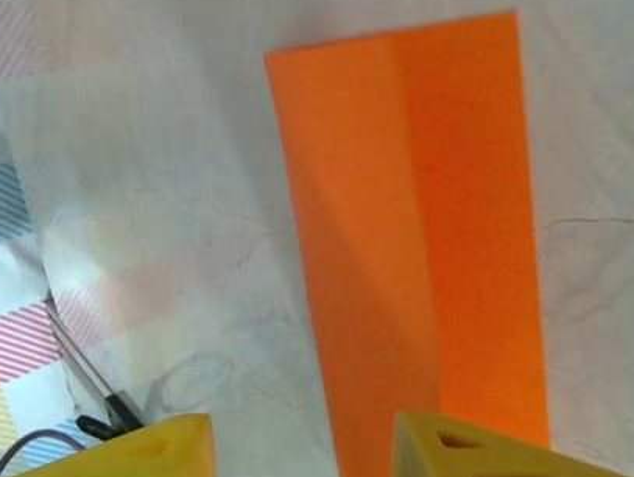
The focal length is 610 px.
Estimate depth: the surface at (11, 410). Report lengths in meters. About 0.743 meters.
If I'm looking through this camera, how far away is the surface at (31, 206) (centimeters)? About 60.6 centimeters.
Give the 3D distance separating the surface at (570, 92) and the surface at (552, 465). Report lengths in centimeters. My estimate is 7.9 centimeters.
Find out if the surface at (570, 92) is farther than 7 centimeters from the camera yes
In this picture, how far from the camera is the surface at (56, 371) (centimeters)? 76.8 centimeters.
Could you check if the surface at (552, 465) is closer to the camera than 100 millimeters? yes
